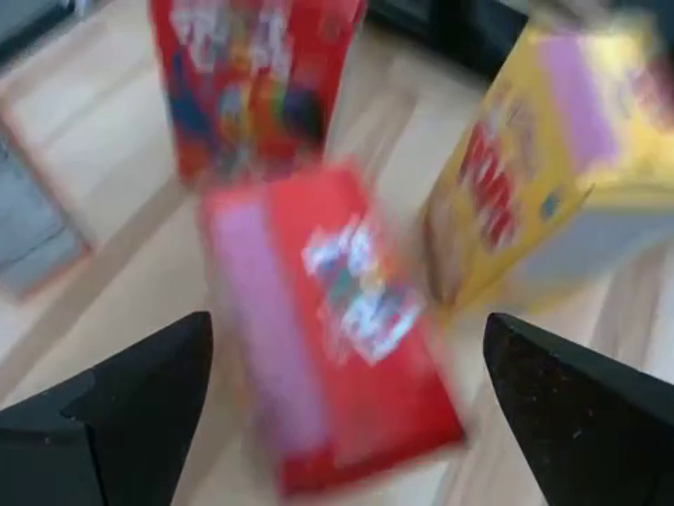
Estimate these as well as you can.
The estimated depth of pixel 569,298 from the camera is 25 cm.
The camera depth at pixel 604,416 is 7 cm.
Of pixel 4,68 and pixel 145,328, the shallower in depth is pixel 145,328.
The straight-line distance between pixel 145,328 and pixel 604,416 is 19 cm.
